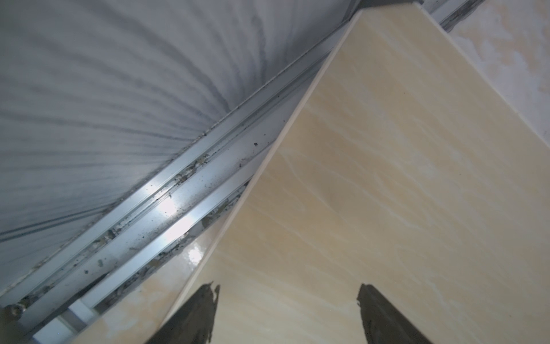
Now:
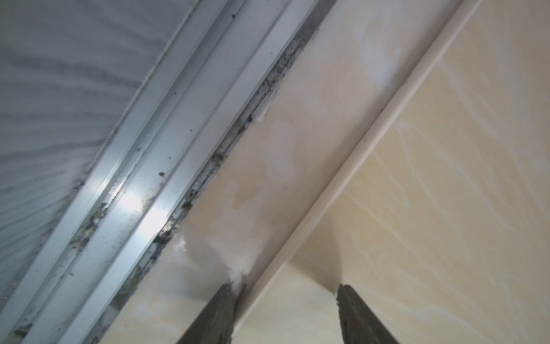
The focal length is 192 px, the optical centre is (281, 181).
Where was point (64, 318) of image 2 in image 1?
[154, 226]
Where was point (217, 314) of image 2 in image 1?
on the gripper
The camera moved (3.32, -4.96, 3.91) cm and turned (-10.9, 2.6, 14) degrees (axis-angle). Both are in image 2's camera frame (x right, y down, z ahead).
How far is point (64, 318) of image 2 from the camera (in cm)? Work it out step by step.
In image 1: (154, 226)
Lens distortion: small, but non-square pixels can throw off triangulation
Estimated depth ≈ 12.0 cm
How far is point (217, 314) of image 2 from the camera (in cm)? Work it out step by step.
In image 1: it moves with the camera, so can't triangulate
Estimated depth ≈ 7.0 cm
